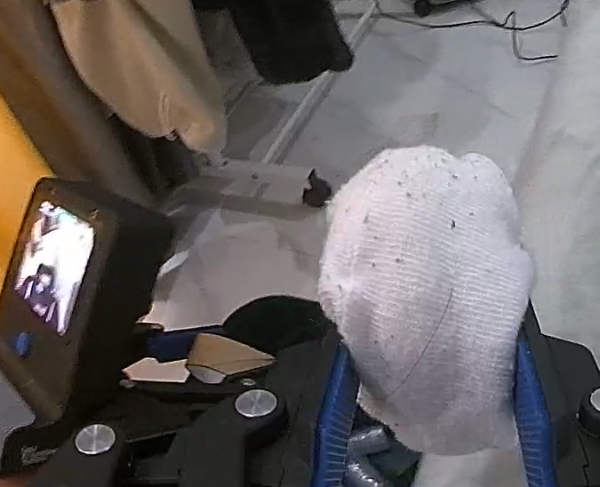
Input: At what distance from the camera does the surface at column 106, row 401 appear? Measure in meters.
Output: 0.195 meters.
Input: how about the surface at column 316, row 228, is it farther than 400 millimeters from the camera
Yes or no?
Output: Yes.
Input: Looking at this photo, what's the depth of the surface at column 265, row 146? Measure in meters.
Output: 1.050 meters.
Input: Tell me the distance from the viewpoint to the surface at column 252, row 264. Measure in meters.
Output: 0.892 meters.
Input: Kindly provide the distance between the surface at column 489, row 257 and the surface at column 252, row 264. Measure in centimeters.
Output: 80.3 centimeters.
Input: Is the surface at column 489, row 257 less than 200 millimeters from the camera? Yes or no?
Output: Yes.
